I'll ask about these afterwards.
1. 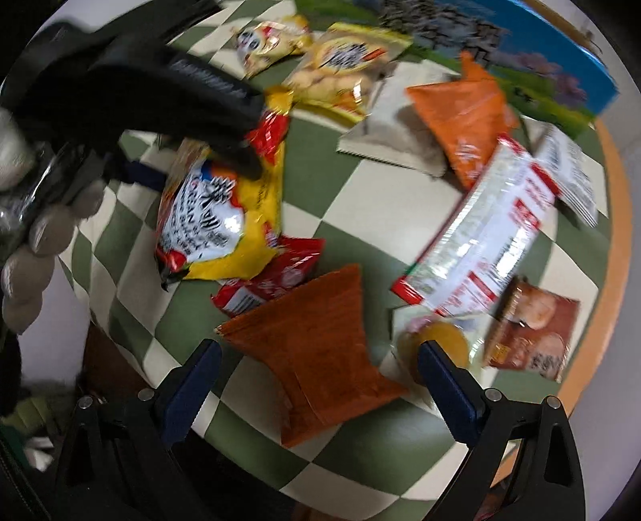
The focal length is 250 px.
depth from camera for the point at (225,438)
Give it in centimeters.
Depth: 15.0 cm.
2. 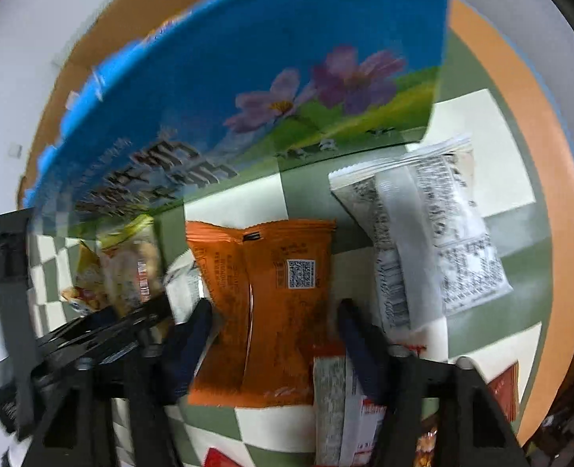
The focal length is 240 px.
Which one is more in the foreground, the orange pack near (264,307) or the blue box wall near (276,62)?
The blue box wall.
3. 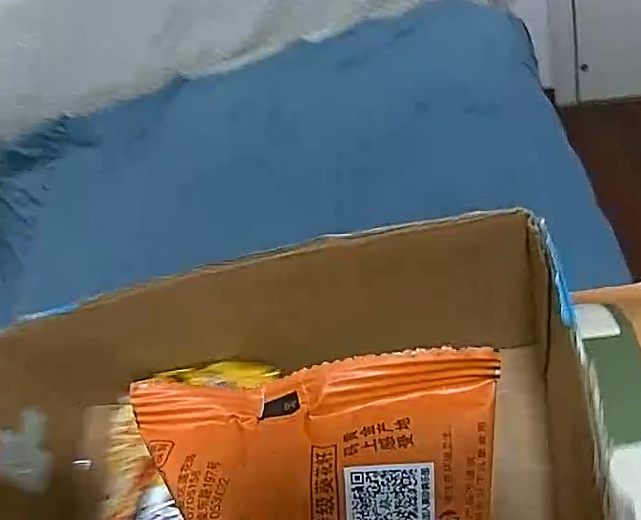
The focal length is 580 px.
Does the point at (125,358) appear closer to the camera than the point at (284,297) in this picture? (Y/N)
N
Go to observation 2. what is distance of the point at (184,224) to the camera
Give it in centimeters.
Maybe 17.0 cm.
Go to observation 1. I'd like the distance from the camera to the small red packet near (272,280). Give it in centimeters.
Somewhere near 15.3 cm.
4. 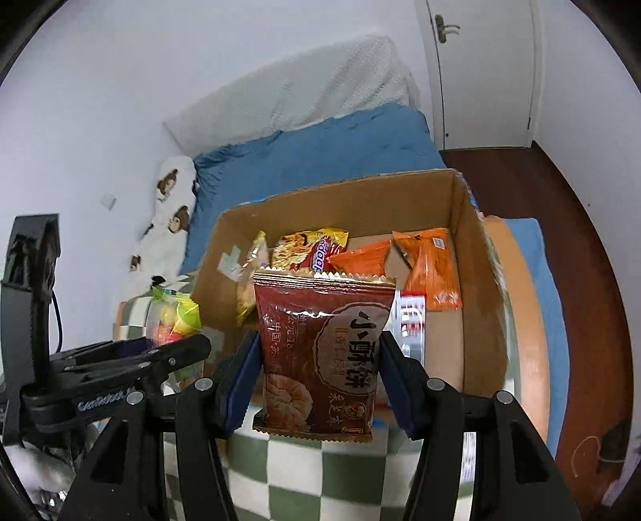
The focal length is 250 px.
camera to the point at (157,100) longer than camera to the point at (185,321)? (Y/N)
Y
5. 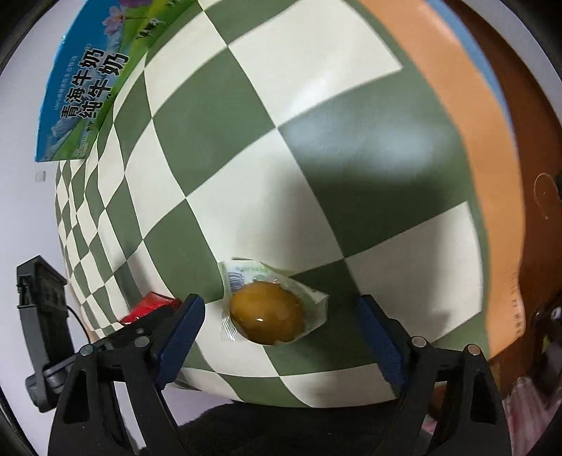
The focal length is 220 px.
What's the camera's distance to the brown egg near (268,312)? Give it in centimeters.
11.1 cm from the camera.
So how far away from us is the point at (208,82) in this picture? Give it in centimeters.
That's 11.2 cm.
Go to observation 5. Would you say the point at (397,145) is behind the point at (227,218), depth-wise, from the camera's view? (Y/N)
N
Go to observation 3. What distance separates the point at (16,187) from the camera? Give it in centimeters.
The point at (16,187) sits about 137.0 cm away.
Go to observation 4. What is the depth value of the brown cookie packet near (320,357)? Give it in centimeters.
9.8 cm or so.
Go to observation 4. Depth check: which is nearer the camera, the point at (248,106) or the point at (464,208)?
Pretty sure it's the point at (464,208).
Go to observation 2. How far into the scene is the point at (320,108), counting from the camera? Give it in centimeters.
I'd estimate 8.5 cm.
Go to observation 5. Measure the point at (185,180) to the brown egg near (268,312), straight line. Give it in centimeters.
roughly 10.3 cm
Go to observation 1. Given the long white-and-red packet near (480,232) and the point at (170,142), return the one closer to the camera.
The long white-and-red packet near (480,232), it seems.
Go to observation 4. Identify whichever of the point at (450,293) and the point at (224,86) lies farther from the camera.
Looks like the point at (224,86).
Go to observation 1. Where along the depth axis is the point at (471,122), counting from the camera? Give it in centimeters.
It's about 13.5 cm away.
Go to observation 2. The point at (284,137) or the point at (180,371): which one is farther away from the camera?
Looks like the point at (284,137).
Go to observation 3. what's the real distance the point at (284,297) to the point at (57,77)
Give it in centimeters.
Around 142.5 cm.
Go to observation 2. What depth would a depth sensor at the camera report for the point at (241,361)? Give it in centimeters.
Approximately 10.9 cm.
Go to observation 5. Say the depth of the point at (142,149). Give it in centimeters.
15.8 cm or so.
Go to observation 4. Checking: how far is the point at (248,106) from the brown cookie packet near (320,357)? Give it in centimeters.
Roughly 153.7 cm in a straight line.
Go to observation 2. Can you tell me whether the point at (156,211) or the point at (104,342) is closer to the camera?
Closer: the point at (104,342)
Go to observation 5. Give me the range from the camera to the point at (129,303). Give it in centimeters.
Its depth is about 23.5 cm.
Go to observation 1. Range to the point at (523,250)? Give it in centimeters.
It's 12.5 cm away.
